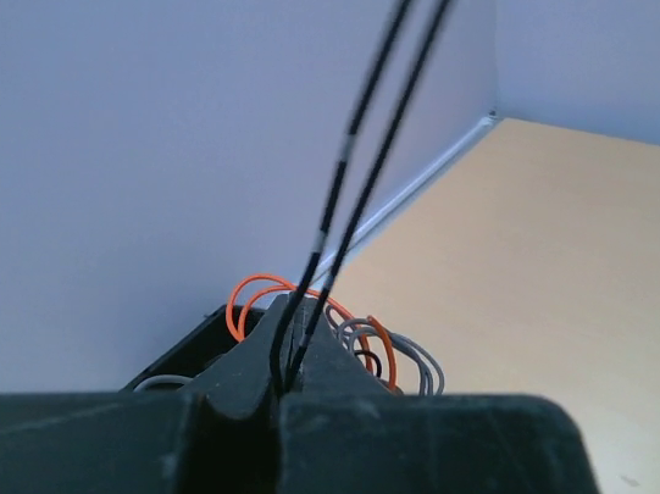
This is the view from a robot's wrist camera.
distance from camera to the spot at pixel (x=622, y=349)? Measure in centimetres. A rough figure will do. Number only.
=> 44
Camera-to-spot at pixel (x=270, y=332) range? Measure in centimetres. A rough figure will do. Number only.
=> 11
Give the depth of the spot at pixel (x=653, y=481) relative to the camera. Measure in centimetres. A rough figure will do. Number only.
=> 36
